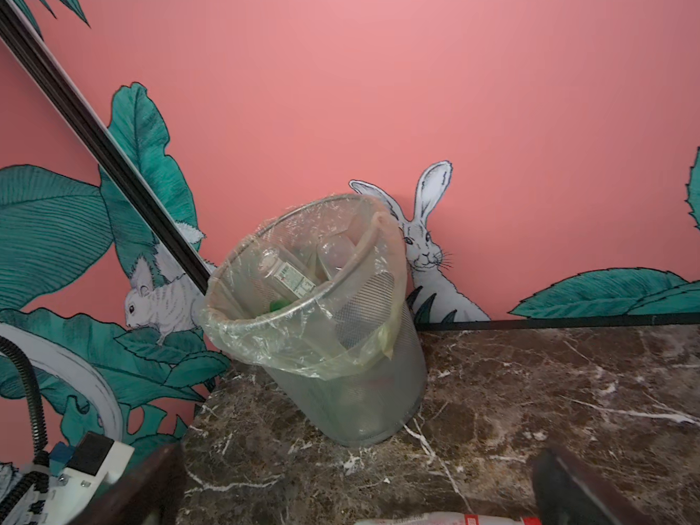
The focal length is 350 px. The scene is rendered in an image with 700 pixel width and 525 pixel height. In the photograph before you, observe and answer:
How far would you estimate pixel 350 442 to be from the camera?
0.538 m

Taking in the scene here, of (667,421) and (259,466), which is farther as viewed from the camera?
(259,466)

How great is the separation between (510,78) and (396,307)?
11.63 inches

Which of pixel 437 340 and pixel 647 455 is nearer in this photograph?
pixel 647 455

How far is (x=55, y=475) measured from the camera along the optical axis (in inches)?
12.41

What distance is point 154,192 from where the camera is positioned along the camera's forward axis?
758 mm

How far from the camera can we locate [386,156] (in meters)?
0.539

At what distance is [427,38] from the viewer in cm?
43.0

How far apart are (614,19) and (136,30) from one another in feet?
2.120

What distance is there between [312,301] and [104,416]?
55.5cm

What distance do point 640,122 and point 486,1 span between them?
221mm

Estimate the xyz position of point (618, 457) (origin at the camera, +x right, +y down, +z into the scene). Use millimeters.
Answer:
(307, 207, 396)

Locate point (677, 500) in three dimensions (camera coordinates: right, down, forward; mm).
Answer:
(331, 224, 350)

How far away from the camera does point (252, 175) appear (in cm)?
64.7

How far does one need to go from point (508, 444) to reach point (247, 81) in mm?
611

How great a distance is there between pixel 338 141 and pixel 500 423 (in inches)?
17.66

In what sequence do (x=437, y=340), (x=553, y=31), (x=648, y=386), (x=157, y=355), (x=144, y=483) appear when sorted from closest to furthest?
(x=144, y=483)
(x=553, y=31)
(x=648, y=386)
(x=437, y=340)
(x=157, y=355)

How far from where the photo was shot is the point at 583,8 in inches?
14.30

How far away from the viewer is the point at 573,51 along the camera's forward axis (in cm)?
38.6

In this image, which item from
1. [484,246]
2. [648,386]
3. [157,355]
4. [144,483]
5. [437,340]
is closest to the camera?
[144,483]

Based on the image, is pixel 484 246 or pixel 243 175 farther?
pixel 243 175

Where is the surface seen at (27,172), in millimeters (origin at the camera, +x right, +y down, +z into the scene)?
(-545, -142, 605)

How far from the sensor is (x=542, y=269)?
1.818 feet
